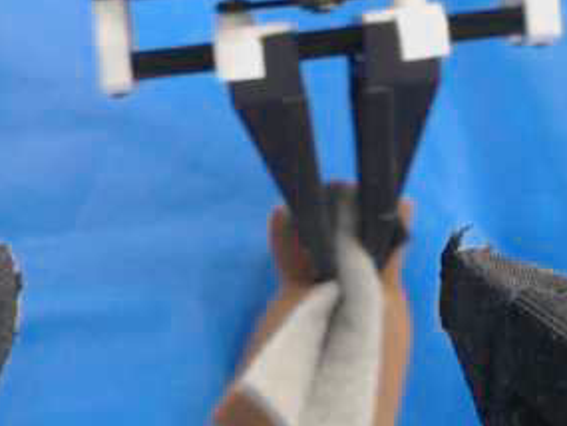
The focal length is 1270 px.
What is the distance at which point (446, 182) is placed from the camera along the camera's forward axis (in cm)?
48.7

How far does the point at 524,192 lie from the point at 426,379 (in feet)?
0.299

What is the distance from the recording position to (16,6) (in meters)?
0.569

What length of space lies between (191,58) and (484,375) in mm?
248

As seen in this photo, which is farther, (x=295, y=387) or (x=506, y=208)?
(x=506, y=208)

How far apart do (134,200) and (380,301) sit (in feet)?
0.424

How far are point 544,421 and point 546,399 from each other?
0.041 feet

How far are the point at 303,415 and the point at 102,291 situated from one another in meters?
0.109

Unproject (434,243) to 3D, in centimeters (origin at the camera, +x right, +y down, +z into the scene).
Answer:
(5.6, 1.1, 47.0)

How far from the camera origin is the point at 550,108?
19.98 inches

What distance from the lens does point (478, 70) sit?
0.524 meters

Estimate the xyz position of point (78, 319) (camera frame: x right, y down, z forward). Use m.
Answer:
(-0.075, 0.039, 0.458)

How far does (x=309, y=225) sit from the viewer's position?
1.285 ft

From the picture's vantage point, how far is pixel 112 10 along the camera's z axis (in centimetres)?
37.7

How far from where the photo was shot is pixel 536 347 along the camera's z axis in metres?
0.129

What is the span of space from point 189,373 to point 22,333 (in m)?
0.065

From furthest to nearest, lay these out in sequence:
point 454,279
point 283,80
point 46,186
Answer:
point 46,186 > point 283,80 > point 454,279

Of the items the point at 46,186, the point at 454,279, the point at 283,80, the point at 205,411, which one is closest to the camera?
the point at 454,279

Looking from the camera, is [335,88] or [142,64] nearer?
[142,64]

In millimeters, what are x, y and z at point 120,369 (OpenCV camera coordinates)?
(-57, 55, 443)

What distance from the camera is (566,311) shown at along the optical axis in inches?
5.12

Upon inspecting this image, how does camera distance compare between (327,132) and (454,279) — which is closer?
(454,279)

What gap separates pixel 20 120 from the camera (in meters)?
0.524
